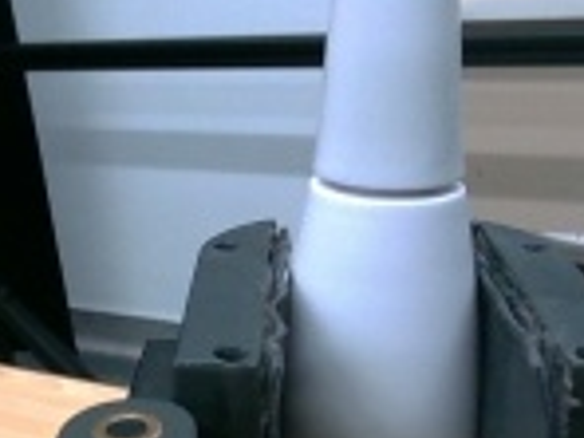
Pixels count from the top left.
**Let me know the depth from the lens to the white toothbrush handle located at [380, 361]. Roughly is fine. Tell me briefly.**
Maybe 90 mm.

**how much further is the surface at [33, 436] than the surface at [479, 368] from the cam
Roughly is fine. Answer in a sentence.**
That's about 436 mm.

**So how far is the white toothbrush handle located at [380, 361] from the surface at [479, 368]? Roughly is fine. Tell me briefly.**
Around 14 mm.

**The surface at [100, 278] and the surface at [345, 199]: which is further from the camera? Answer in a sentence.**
The surface at [100, 278] is further away.

